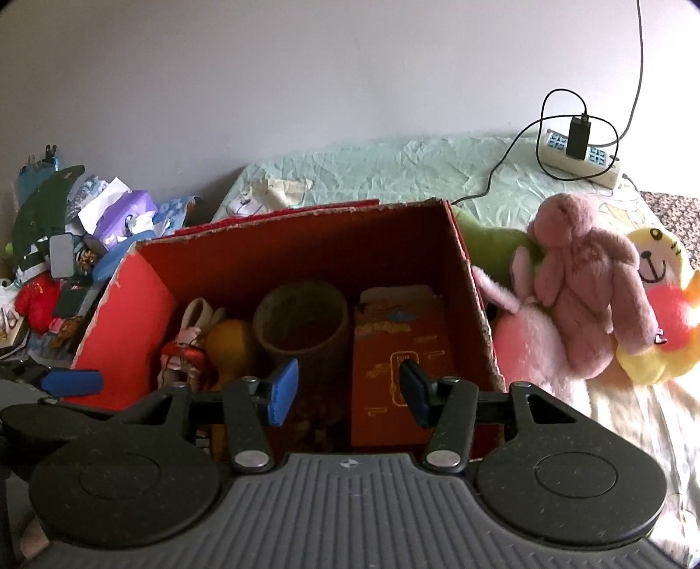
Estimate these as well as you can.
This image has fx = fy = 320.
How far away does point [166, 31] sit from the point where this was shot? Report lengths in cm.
Around 41.5 cm

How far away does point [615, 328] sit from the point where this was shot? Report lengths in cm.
Around 19.1 cm

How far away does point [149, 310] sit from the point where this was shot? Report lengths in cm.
Around 28.7 cm

